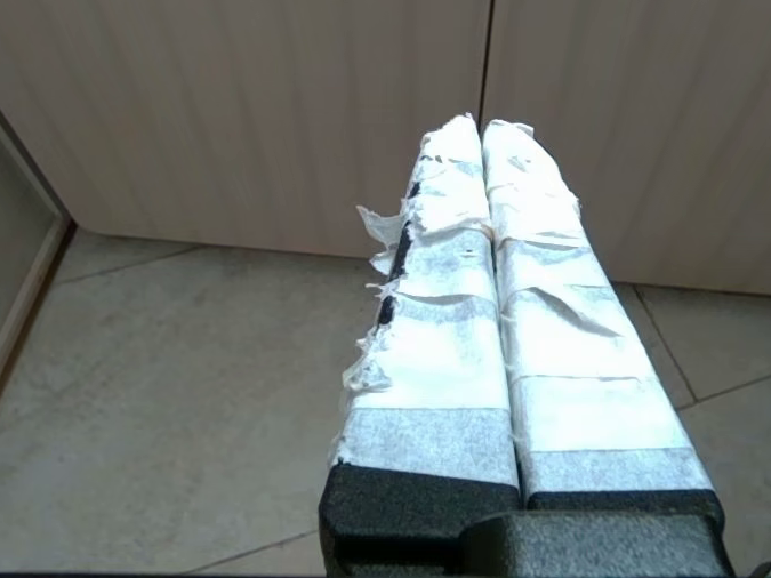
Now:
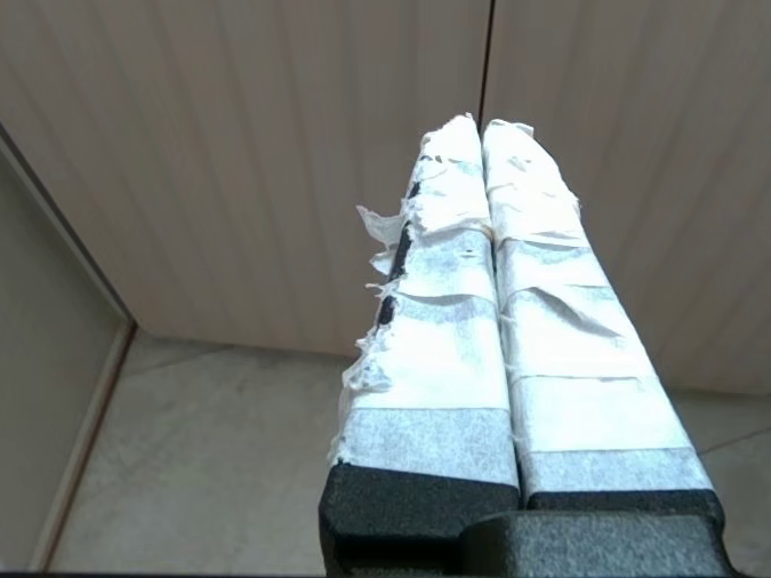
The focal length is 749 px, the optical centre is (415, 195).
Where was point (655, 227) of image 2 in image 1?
[754, 12]
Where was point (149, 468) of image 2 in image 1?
[82, 393]
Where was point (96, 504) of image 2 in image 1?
[13, 436]
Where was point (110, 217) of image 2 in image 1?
[5, 29]
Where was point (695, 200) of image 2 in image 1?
out of view
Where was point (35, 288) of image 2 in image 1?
out of view
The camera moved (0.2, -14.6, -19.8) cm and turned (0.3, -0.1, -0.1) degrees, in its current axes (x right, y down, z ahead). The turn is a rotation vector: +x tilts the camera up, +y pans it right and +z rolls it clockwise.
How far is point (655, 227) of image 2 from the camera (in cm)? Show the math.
Same point in image 1: (754, 12)
Lens distortion: small
With the camera's turn undone = (754, 12) rotated by (-0.3, 0.1, 0.1) degrees = (755, 17)
Disparity in y = 17 - 227 = -210 px
Pixels from centre = 17 - 195 = -178 px
Depth = (focal length * move down - pixels from centre * move ahead) / disparity = (749 * (-14.6) - (-178) * (-19.8)) / (-210) = (-10935.4 - 3524.4) / (-210) = -14459.8 / (-210) = 68.9 cm
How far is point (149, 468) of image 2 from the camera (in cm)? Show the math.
Same point in image 1: (82, 393)
Lens distortion: small
With the camera's turn undone = (82, 393) rotated by (-0.3, 0.1, 0.1) degrees = (83, 396)
Disparity in y = 396 - 468 = -72 px
Pixels from centre = 396 - 195 = 201 px
Depth = (focal length * move down - pixels from centre * move ahead) / disparity = (749 * (-14.6) - 201 * (-19.8)) / (-72) = (-10935.4 - (-3979.8)) / (-72) = -6955.6 / (-72) = 96.6 cm
